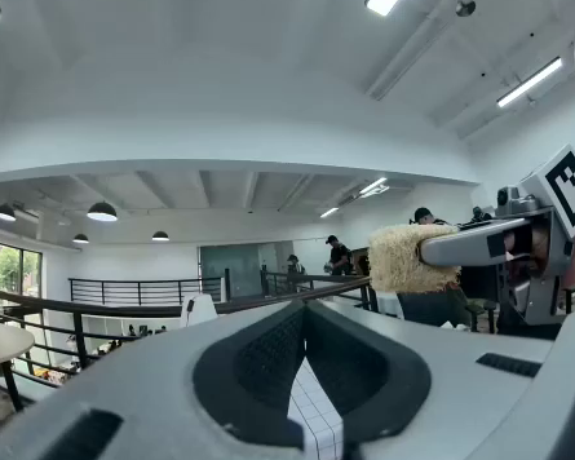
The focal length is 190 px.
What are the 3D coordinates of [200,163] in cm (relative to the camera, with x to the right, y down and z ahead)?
(-79.0, -58.4, 162.6)

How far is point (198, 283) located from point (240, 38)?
7.329 metres

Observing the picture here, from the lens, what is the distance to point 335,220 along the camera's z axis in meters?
8.357

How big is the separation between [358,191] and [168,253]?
6.959 m

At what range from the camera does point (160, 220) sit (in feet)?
21.534

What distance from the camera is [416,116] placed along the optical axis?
2.712 meters

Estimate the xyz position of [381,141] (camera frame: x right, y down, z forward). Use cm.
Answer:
(127.8, -118.8, 228.6)

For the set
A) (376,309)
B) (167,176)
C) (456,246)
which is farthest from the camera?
(167,176)

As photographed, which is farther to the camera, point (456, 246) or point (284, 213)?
point (284, 213)

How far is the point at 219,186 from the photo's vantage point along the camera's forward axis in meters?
5.719

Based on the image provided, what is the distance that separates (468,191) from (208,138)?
17.037 ft

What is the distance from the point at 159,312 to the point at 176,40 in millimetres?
3002

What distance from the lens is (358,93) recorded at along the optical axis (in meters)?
2.357

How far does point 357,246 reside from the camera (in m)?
7.225

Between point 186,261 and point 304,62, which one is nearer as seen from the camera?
point 304,62

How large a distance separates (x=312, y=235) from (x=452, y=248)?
25.679ft

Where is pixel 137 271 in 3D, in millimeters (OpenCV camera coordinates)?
(-5411, 1631, 6203)

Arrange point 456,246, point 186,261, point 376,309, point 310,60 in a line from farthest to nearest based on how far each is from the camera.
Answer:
point 186,261 → point 310,60 → point 376,309 → point 456,246

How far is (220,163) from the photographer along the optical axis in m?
1.670

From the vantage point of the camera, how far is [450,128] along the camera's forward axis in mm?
3061

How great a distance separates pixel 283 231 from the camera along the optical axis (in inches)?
306.98

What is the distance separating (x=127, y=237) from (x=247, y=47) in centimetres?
722.9
